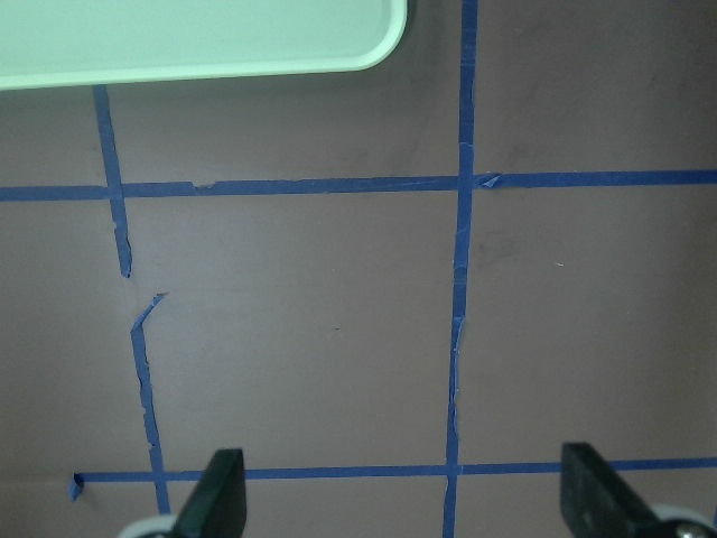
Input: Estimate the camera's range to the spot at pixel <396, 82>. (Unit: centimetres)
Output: Its depth is about 34.3 centimetres.
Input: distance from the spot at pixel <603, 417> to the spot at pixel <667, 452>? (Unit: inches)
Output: Around 2.7 inches.
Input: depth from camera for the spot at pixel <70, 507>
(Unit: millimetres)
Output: Maybe 450 millimetres.
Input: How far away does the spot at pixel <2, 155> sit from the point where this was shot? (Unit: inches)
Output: 14.0 inches from the camera.
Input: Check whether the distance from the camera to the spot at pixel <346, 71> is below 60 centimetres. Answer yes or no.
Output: yes
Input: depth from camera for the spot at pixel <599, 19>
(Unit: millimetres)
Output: 333 millimetres or so.
